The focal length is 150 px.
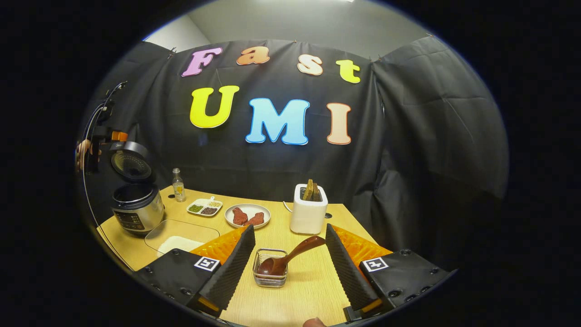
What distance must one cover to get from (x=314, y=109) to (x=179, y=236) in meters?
0.975

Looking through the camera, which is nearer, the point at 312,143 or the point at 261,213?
the point at 261,213

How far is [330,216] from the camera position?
0.626 m

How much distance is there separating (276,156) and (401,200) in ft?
2.605

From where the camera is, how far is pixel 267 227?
52.4cm

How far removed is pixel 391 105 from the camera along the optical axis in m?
0.754

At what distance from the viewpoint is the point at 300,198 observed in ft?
1.665

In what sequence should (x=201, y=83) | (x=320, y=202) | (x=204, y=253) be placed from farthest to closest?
(x=201, y=83), (x=320, y=202), (x=204, y=253)

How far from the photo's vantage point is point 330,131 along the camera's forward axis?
83.9cm

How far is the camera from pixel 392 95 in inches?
28.82

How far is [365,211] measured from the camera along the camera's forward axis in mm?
791

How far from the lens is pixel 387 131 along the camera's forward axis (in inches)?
32.16

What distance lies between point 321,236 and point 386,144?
0.790 meters

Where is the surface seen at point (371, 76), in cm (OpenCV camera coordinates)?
(62.5, -80.6, 82.6)

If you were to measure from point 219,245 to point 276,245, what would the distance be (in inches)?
15.70

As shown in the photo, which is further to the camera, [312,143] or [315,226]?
[312,143]

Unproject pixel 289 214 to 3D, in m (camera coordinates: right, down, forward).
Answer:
(-0.017, 0.257, 0.653)
